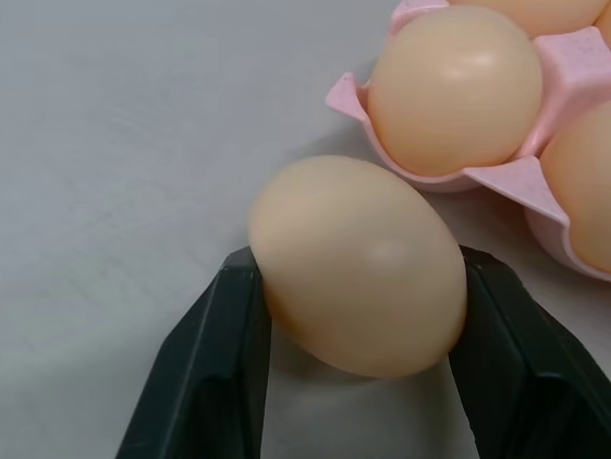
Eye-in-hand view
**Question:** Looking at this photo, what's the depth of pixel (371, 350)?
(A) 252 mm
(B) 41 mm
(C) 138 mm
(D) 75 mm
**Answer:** D

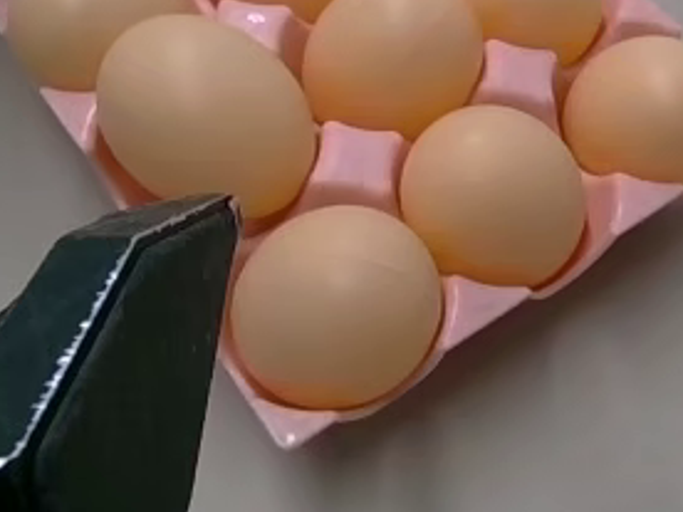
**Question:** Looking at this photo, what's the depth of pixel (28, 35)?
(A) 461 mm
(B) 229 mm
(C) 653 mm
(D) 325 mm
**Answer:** B

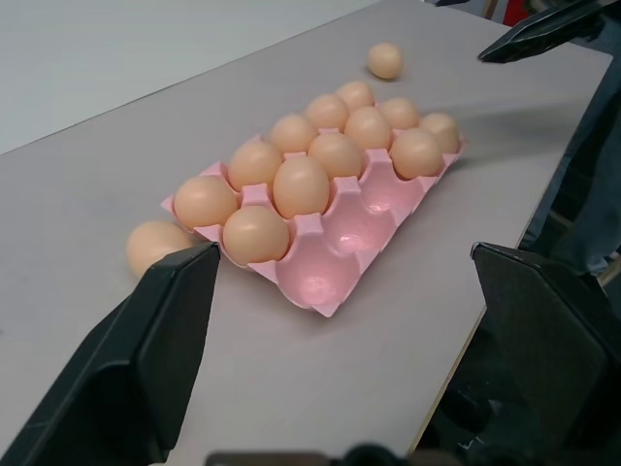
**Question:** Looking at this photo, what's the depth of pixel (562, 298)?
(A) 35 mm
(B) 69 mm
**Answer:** B

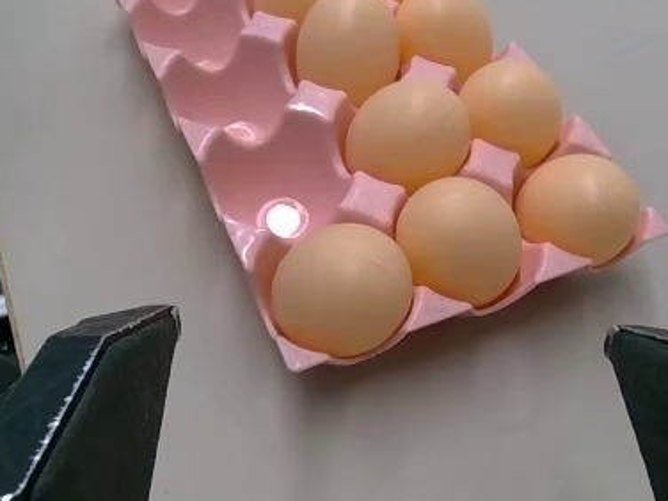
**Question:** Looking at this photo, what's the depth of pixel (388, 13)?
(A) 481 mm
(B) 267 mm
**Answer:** B

